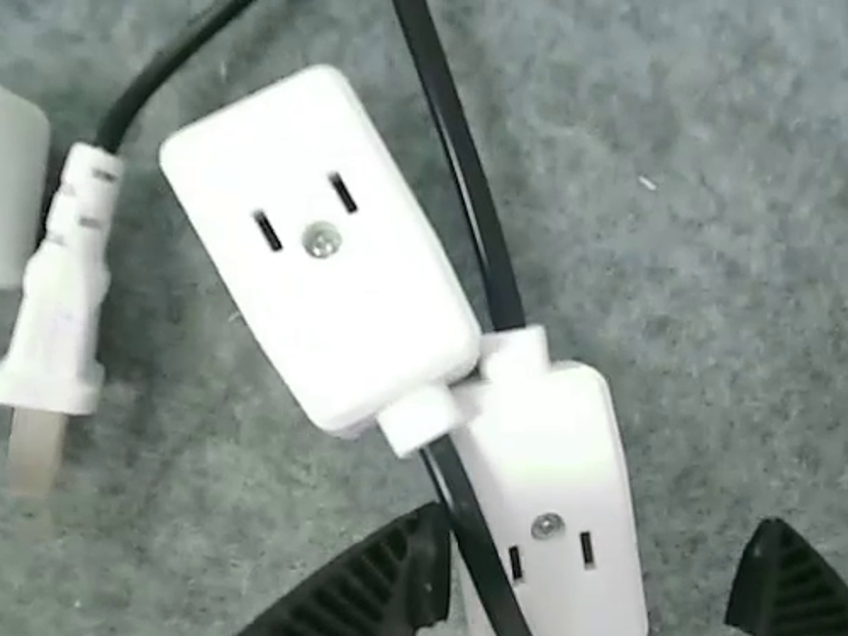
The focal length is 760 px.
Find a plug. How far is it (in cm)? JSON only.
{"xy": [538, 441], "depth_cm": 12.7}
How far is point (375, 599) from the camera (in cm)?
10.6
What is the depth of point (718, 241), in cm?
13.6
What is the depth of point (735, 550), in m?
0.145
